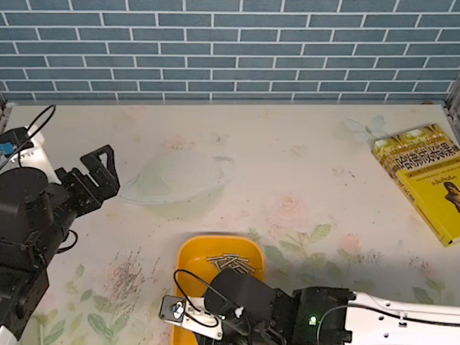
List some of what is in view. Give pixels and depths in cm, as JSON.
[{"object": "yellow book", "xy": [458, 203], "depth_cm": 100.6}]
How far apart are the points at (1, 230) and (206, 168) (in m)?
0.63
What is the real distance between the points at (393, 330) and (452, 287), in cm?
52.4
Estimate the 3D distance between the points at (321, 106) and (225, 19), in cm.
36.0
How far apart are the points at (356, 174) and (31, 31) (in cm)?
81.6
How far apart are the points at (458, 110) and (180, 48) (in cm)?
75.1
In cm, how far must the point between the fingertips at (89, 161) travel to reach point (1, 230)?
22.9
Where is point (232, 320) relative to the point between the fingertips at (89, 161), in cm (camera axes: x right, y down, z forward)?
21.0, 17.8, -17.3
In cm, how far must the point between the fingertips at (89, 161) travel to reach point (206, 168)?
41.2
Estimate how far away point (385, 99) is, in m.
1.28
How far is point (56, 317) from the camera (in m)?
0.89
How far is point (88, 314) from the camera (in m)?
0.89
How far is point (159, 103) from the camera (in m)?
1.27
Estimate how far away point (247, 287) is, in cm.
55.1
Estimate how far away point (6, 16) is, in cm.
107.3
